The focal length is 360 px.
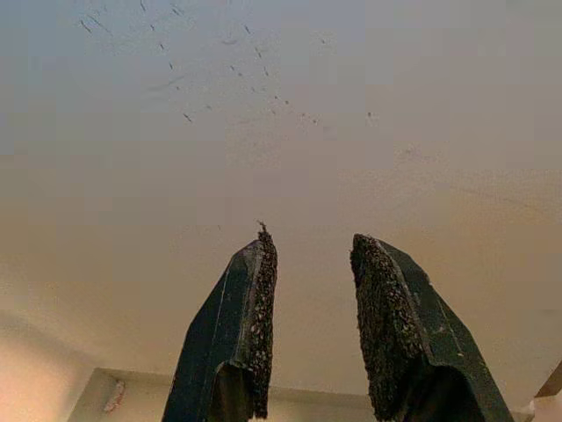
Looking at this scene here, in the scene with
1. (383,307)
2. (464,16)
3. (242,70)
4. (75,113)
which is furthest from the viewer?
(75,113)

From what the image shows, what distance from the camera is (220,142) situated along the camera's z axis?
0.862ft

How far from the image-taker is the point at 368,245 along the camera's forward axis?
0.102 meters

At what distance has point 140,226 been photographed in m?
0.363

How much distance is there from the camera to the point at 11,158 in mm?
324

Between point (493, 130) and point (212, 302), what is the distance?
8.25 inches

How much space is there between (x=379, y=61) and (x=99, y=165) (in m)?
0.245

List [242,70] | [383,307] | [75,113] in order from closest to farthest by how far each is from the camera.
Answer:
1. [383,307]
2. [242,70]
3. [75,113]

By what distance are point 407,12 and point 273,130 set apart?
107 millimetres

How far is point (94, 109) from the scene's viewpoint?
0.861ft

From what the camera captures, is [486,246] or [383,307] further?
[486,246]

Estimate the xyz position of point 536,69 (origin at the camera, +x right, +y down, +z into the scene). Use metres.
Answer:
(0.134, -0.072, 0.186)

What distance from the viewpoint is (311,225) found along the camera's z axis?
0.999ft

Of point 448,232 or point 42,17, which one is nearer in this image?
point 42,17

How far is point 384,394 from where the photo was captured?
0.253 feet

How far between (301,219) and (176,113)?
13.1 cm

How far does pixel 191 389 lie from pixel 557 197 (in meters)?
0.274

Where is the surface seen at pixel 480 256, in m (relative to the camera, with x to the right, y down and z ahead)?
(0.166, 0.043, 0.294)

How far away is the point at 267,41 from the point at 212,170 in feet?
0.378

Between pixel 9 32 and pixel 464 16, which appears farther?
pixel 9 32

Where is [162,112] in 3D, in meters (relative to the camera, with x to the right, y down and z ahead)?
(-0.087, -0.067, 0.253)

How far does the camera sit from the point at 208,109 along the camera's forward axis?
24.5 cm

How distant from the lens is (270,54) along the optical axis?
0.687 feet
